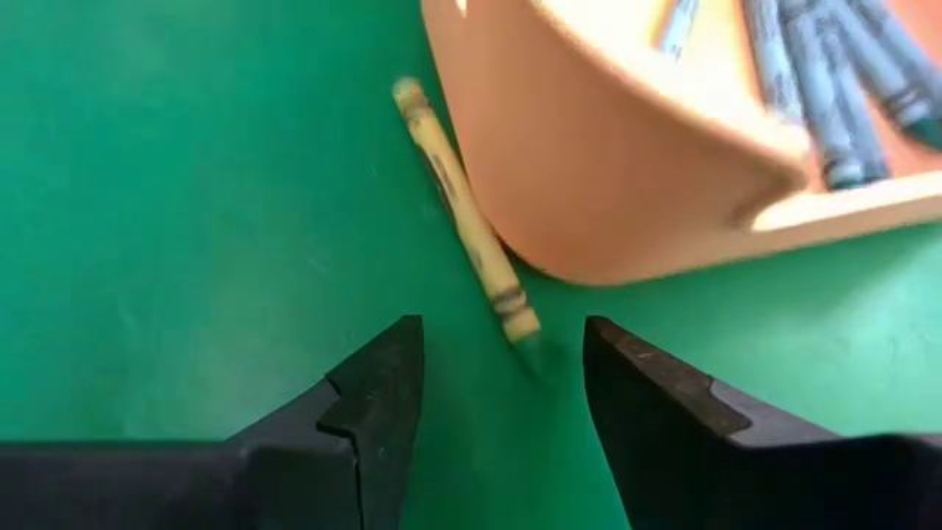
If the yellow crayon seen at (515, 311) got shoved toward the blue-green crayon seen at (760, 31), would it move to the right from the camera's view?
yes
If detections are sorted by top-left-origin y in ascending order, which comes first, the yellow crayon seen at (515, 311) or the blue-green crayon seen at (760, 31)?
the blue-green crayon
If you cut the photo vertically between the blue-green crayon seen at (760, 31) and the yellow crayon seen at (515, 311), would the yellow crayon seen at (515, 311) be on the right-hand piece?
no
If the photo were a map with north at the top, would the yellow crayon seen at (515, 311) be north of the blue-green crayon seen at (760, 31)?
no
